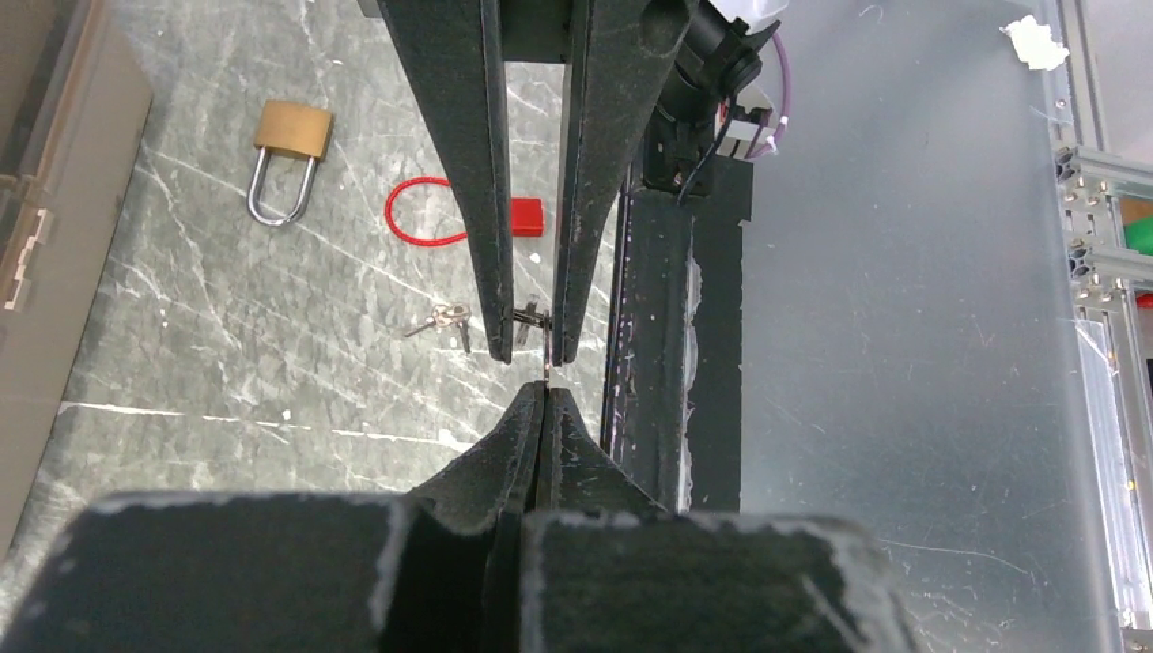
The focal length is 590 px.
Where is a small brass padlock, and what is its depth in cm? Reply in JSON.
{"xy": [294, 129], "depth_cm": 50.9}
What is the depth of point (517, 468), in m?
0.09
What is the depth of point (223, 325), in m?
0.47
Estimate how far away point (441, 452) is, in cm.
47.9
